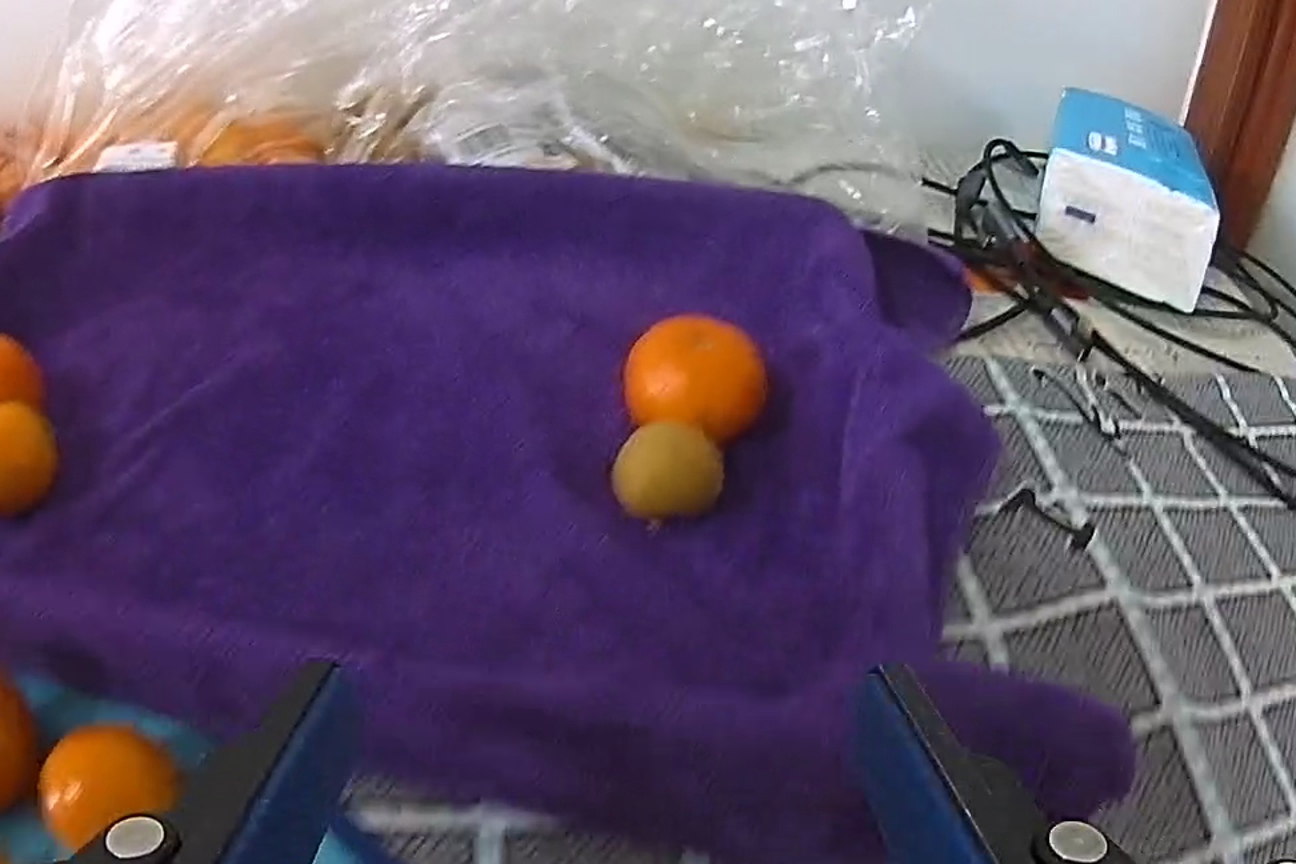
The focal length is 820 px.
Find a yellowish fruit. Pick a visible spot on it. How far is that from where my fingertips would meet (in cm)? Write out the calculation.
Where the fingertips would meet: at (609, 686), depth ≈ 12.9 cm
Yellowish fruit: at (666, 468), depth ≈ 20.5 cm
Forward = object depth - fingertip depth = 20.5 - 12.9 = 7.6 cm
Right of the fingertips ≈ 1.5 cm
Down from the fingertips ≈ -3.4 cm
Distance = √(forward² + right² + down²) = √(7.6² + 1.5² + (-3.4)²) = 8.5 cm
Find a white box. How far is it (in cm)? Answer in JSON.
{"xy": [1126, 191], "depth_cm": 29.9}
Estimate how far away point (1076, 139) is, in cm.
31.7
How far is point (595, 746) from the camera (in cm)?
14.7
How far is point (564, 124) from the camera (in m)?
0.311
